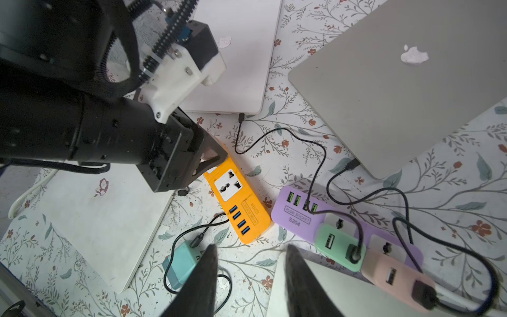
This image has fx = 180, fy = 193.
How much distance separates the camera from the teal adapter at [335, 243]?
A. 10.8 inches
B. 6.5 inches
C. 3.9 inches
B
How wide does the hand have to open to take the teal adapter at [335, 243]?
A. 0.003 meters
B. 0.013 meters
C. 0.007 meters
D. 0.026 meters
D
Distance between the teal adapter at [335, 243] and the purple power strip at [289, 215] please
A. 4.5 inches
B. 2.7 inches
B
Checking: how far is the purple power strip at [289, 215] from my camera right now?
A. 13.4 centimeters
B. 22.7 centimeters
B
